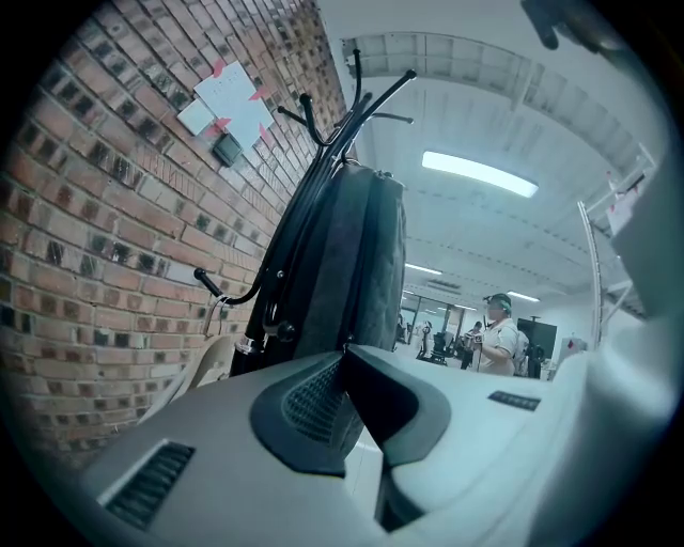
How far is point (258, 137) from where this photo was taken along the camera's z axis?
1.545ft

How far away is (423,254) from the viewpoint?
12.930ft

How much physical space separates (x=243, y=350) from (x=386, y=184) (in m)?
0.289

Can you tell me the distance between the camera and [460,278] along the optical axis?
417.0 cm

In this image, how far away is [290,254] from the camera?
0.231 metres

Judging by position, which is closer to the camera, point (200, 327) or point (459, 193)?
point (200, 327)

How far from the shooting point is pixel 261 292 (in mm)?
227

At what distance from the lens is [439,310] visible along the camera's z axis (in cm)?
426.1

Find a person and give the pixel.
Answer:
(496, 338)

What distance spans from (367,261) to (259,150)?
69.2 centimetres

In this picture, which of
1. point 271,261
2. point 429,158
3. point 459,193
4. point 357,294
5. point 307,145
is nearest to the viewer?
point 357,294

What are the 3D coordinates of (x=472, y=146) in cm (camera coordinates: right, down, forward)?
(133.8, -129.8, 114.7)

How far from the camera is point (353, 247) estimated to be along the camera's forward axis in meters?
0.137

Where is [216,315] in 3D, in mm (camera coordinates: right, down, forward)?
(-510, 177, 537)

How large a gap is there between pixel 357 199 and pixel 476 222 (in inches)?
120.46

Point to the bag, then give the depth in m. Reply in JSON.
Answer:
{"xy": [353, 267], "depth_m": 0.133}

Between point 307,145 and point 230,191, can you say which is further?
point 307,145

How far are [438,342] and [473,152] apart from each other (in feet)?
13.711

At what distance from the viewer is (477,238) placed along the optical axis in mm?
2507
